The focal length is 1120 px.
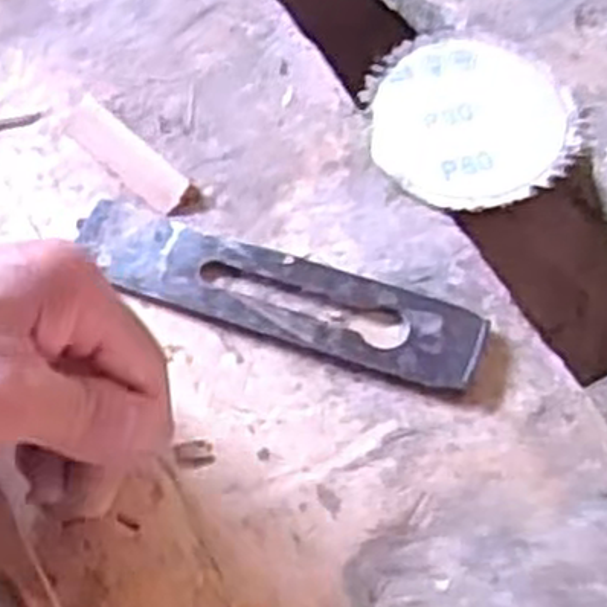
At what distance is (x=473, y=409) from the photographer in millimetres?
439

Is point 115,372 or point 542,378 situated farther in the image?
point 542,378

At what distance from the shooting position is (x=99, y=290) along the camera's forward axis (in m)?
0.36

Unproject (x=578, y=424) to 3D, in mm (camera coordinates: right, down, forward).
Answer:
(104, 46, 437)

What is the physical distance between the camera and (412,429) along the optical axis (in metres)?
0.44

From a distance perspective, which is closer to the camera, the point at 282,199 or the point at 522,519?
the point at 522,519

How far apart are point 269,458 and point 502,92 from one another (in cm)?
20.6

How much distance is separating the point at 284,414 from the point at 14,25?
0.25m

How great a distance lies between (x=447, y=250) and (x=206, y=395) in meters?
0.12

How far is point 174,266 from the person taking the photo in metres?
0.47

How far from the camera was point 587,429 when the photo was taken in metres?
0.44

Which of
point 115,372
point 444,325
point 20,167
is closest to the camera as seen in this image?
point 115,372

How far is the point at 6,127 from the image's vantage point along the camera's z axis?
50.7 cm

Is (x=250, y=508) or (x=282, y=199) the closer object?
(x=250, y=508)

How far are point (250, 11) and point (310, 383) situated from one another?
20.8 cm

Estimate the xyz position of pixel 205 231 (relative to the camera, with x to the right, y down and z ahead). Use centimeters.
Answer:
(-4.2, -3.1, 47.8)

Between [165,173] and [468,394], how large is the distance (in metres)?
0.16

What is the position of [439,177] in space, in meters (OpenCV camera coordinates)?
(0.059, -0.055, 0.497)

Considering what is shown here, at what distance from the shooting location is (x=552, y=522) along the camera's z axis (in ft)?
1.37

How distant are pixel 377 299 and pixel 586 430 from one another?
9.5cm

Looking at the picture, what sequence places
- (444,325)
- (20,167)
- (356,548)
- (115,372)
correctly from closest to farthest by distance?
(115,372) → (356,548) → (444,325) → (20,167)

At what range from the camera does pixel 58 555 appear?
1.336 ft

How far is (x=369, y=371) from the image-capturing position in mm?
446
